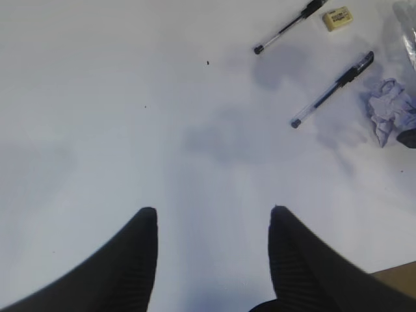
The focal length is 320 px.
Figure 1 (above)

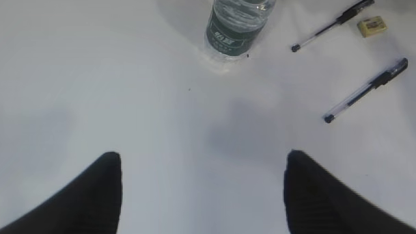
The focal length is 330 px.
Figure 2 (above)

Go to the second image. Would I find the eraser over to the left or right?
Right
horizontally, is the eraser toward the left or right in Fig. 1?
Right
